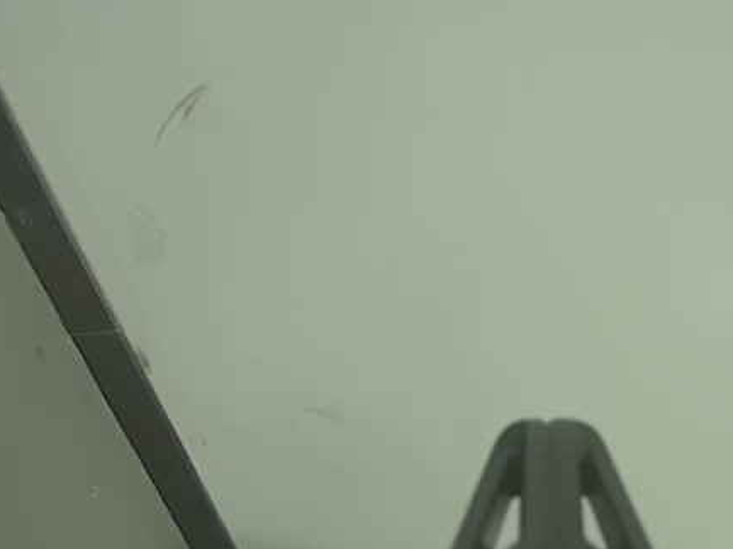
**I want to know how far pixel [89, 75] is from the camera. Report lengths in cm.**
55.1 centimeters

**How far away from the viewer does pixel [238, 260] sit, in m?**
0.568 meters

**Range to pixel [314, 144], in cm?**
51.4 centimeters

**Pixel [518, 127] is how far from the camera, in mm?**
466 millimeters

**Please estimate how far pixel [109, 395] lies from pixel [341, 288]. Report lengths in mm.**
211 millimeters

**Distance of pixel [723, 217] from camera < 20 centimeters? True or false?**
false

